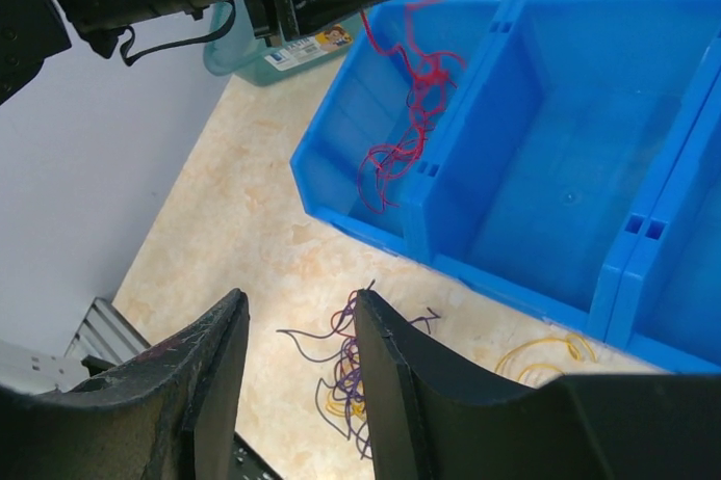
The separation between the fingertips and the blue bin at (684, 318) measures 32.4 cm.
